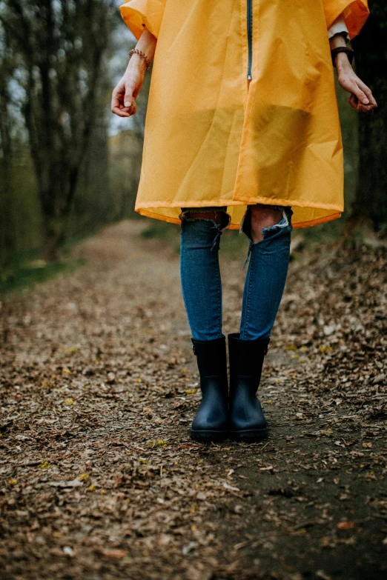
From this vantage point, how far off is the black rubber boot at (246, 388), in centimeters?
164.4 centimeters

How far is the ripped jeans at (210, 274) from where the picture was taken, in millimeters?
1660 millimeters

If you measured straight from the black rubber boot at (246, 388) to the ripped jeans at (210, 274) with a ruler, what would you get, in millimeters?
275 millimeters

